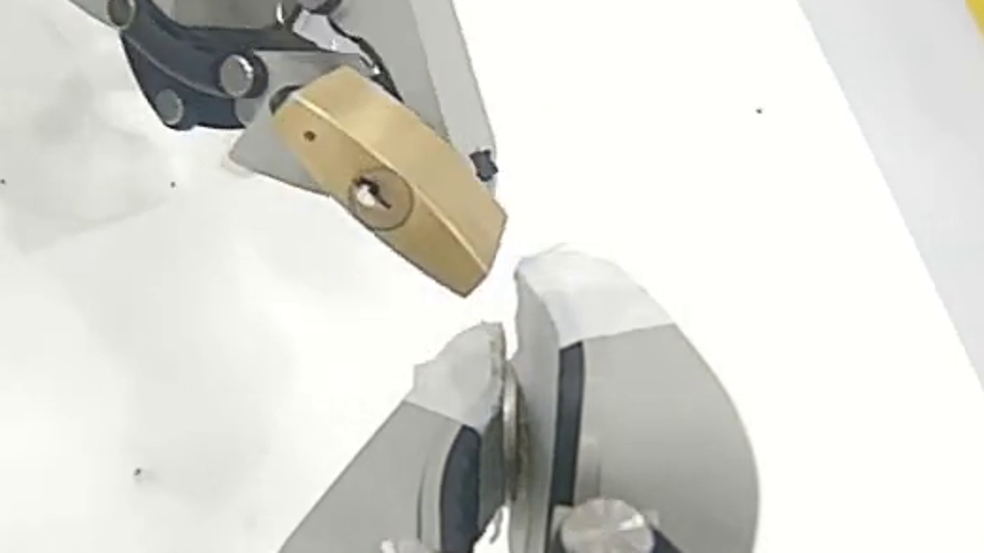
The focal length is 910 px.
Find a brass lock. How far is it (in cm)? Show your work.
Location: (352, 137)
Edges: (297, 90), (493, 259)
Size in the image = √((493 - 297)² + (259 - 90)²) = 259 px
Physical size ≈ 4.6 cm
Distance = focal length × physical size / size in the image = 910 × 4.6 / 259 = 16.2 cm
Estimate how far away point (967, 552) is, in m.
0.485
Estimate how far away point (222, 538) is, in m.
0.331
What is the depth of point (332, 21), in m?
0.184
